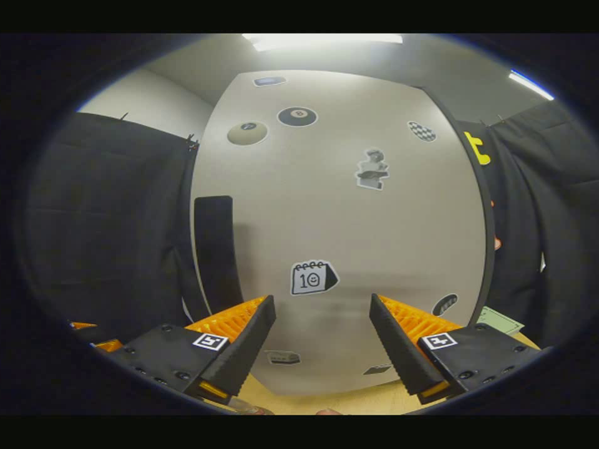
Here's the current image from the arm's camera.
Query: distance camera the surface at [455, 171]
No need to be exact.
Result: 192 millimetres
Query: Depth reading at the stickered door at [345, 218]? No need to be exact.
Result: 177 millimetres
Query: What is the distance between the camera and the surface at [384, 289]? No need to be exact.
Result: 171 millimetres
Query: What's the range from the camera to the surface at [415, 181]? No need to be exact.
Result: 185 millimetres
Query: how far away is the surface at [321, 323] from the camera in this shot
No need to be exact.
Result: 170 millimetres
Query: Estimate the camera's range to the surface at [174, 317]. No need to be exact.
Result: 764 millimetres
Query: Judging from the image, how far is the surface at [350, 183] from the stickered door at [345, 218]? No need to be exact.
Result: 39 millimetres
